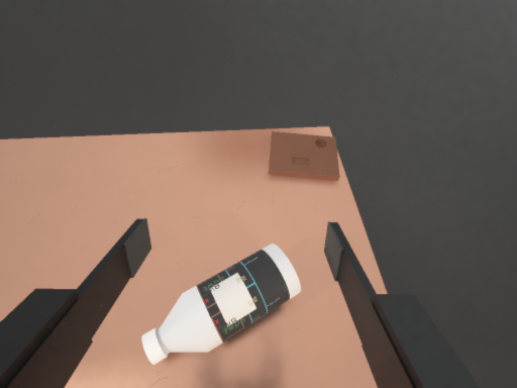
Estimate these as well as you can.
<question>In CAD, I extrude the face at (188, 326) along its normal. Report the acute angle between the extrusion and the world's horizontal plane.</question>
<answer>58 degrees.</answer>
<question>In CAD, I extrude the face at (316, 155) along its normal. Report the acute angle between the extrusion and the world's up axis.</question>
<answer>0 degrees.</answer>
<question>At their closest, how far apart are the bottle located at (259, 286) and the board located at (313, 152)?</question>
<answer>5.4 inches.</answer>
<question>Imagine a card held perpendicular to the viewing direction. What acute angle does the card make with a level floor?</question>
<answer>34 degrees.</answer>
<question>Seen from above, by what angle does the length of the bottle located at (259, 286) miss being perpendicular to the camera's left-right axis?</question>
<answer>55 degrees.</answer>
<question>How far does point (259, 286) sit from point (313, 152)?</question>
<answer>10.2 inches.</answer>
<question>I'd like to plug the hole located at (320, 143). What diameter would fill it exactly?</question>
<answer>0.8 inches.</answer>
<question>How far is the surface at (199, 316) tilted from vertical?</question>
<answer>81 degrees.</answer>
